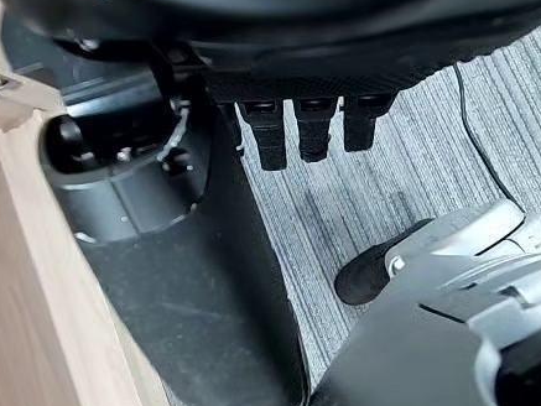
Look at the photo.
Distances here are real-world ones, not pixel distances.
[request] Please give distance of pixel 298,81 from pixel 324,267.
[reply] Approximately 542mm.
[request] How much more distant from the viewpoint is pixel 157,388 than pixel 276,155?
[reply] Approximately 456mm.
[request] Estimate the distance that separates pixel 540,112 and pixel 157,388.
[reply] Approximately 702mm.
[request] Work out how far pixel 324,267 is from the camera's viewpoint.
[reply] Approximately 589mm.
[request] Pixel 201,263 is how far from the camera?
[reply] Approximately 63mm.
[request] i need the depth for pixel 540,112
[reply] Approximately 521mm.
